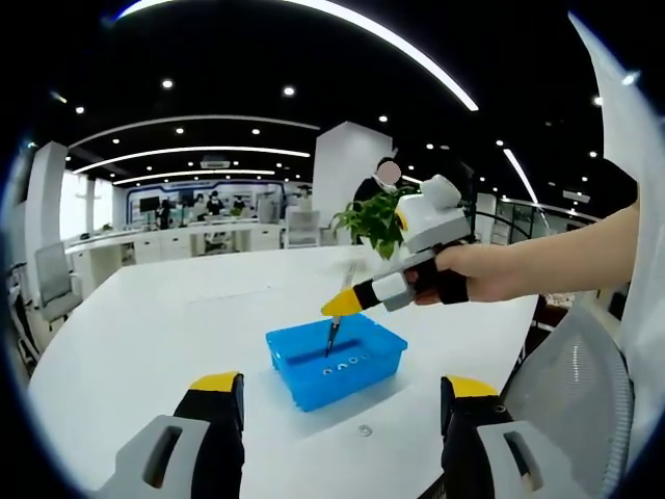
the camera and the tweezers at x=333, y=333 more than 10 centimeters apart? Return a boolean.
true
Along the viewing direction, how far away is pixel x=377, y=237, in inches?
I'd say 30.6 inches.
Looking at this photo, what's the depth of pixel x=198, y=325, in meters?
It's 0.363 meters away.
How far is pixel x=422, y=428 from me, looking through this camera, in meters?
Roughly 0.192 meters.
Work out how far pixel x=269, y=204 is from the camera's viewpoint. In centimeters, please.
Depth: 324.8 centimeters.
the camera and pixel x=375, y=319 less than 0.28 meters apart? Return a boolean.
false
